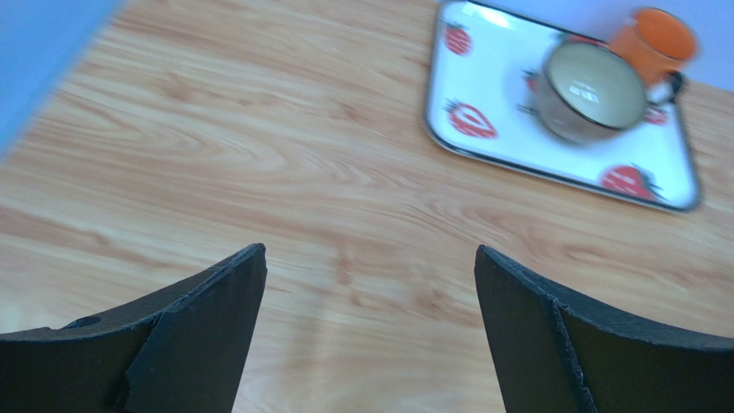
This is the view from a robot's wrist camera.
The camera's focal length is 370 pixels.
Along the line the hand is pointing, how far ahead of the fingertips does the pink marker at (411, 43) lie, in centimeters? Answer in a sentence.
I'd need a view that shows the pink marker, and this one doesn't.
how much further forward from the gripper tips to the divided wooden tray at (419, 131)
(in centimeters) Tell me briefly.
This photo doesn't show any divided wooden tray.
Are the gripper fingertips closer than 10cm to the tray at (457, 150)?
no
